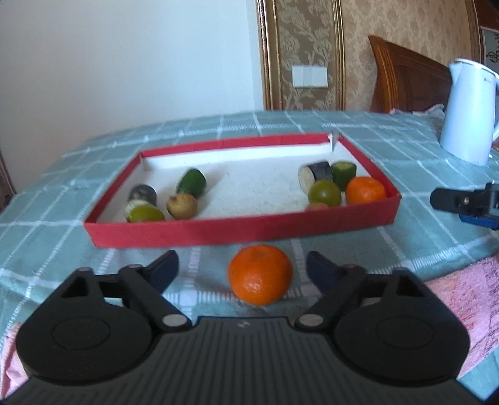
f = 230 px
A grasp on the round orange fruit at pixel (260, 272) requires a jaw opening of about 41 mm.
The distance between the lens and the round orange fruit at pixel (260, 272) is 136 mm.
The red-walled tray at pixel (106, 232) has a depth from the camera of 191 mm.
